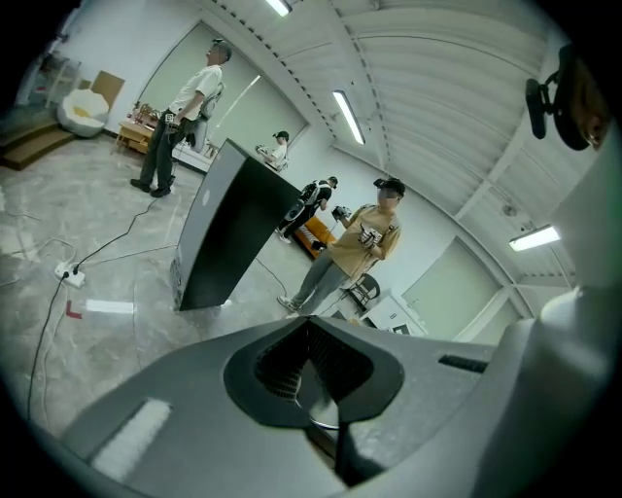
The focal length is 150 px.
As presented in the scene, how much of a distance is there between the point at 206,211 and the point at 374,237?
114.6 cm

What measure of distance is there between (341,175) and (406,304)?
12.163 feet

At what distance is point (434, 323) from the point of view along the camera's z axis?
2.312m

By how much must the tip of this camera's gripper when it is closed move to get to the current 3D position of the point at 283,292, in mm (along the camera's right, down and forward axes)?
(-346, 547, 1697)

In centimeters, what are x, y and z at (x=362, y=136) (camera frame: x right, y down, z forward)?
(104.9, -218.6, 245.1)

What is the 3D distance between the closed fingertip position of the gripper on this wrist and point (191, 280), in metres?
0.890

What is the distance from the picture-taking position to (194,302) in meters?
0.816

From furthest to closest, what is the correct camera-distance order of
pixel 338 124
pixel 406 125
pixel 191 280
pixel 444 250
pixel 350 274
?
1. pixel 338 124
2. pixel 444 250
3. pixel 406 125
4. pixel 350 274
5. pixel 191 280

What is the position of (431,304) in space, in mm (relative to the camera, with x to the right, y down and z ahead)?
(2570, 1255, 2427)

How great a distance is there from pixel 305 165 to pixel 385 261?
363.3 cm

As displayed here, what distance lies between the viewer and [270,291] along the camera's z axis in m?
1.657

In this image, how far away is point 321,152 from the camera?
430.0 cm

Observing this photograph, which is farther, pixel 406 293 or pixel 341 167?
pixel 341 167

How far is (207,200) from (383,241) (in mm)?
1257

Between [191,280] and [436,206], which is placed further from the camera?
[436,206]

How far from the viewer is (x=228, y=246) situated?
2.316 ft

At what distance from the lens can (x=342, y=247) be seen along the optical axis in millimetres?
1316

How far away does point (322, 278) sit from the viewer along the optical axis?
1.402 metres

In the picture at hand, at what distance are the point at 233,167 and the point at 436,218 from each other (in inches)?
148.32

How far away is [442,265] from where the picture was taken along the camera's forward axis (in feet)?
8.031

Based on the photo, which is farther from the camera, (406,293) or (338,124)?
(338,124)

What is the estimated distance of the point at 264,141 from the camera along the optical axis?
129.68 inches

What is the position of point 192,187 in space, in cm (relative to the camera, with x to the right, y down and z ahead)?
(-214.3, -106.9, 216.4)

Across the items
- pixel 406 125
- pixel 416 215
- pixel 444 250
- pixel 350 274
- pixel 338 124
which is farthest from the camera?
pixel 338 124

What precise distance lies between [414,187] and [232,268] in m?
3.823

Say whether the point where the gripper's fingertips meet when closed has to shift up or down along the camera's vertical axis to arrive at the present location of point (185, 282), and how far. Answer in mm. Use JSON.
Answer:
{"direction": "down", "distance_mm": 163}

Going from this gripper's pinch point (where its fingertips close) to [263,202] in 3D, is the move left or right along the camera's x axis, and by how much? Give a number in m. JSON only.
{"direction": "left", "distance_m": 0.225}
